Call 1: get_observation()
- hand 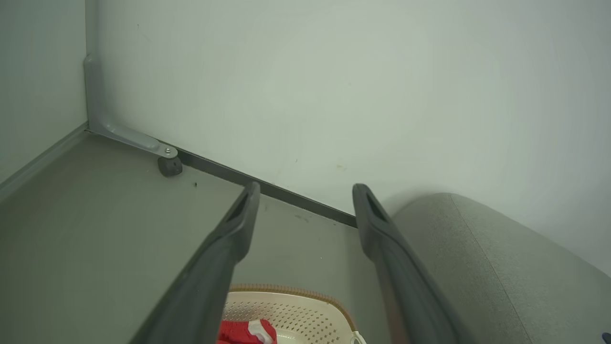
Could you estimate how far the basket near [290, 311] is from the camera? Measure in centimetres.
~45.7 cm
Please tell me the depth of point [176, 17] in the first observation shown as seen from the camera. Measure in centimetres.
~43.8 cm
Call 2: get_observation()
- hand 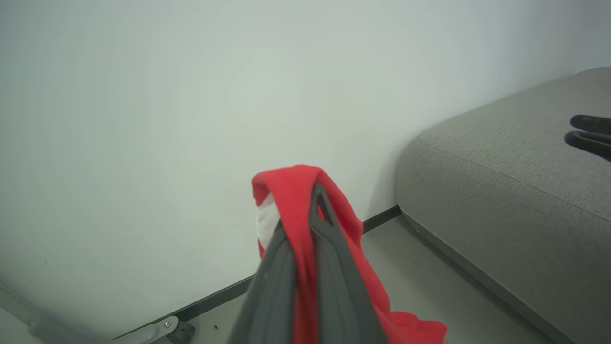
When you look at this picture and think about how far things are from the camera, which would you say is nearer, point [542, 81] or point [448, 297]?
point [448, 297]
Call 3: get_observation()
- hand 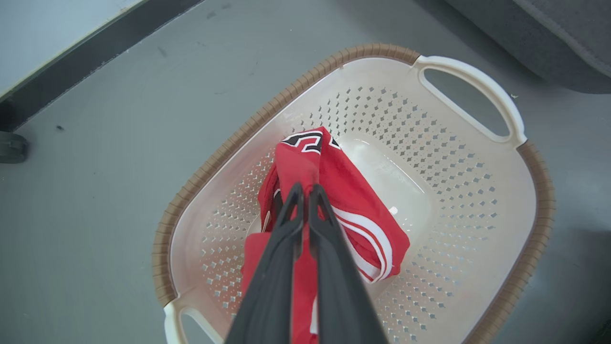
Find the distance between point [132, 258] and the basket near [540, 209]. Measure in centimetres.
~46.0 cm
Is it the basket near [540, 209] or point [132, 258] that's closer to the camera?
the basket near [540, 209]
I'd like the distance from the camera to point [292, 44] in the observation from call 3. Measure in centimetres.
~38.8 cm
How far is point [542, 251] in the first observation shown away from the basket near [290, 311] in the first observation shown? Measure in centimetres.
~67.0 cm
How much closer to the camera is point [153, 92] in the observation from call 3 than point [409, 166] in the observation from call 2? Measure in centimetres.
23.4 cm
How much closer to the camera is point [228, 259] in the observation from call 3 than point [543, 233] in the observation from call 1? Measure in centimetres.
59.7 cm
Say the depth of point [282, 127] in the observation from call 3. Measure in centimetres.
~21.5 cm
